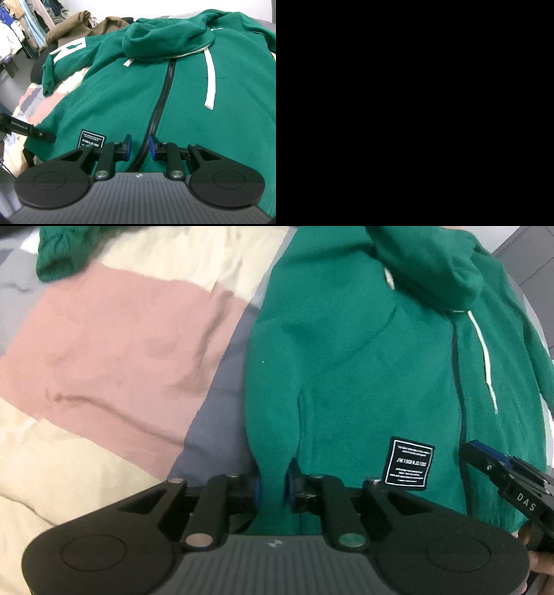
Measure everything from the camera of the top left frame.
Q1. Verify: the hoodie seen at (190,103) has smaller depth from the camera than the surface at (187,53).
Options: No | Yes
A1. Yes

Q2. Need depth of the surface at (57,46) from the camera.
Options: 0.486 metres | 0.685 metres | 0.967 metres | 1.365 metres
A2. 0.486 metres

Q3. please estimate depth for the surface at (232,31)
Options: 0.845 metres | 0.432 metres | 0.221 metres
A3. 0.221 metres

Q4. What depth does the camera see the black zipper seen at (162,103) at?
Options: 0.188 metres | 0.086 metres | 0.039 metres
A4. 0.188 metres

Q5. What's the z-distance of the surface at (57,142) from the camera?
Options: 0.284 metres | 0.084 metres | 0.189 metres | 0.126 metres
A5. 0.189 metres

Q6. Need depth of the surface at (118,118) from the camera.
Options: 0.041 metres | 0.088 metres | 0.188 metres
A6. 0.188 metres

